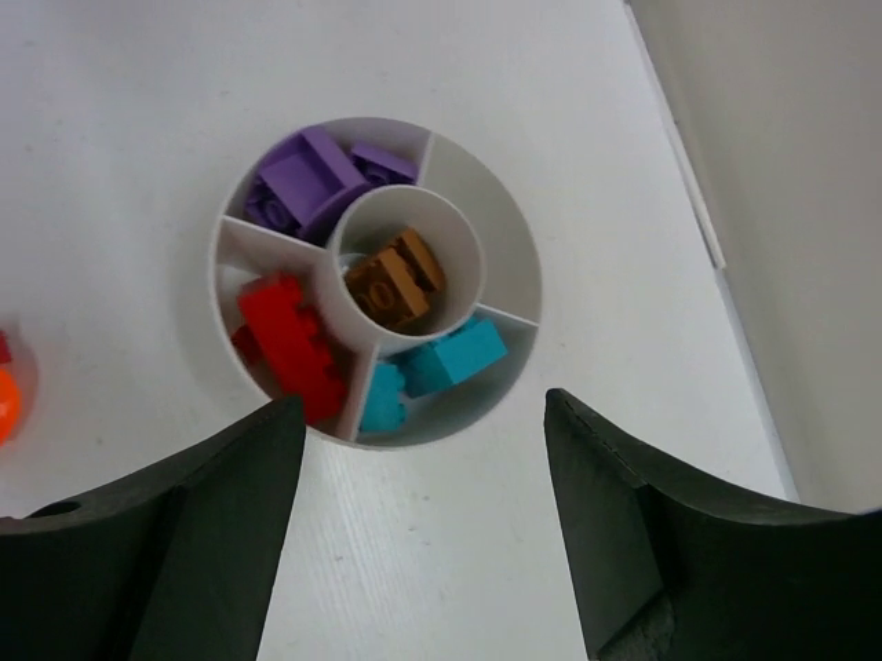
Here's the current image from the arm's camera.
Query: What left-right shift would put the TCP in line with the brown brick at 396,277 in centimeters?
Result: 1.5 centimeters left
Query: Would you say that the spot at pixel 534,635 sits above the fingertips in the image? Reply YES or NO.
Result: NO
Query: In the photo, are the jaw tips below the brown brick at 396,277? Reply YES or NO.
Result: YES
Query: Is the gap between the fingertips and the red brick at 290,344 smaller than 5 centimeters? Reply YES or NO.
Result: NO
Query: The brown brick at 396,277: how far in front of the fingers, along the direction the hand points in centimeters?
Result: around 8.7 centimeters
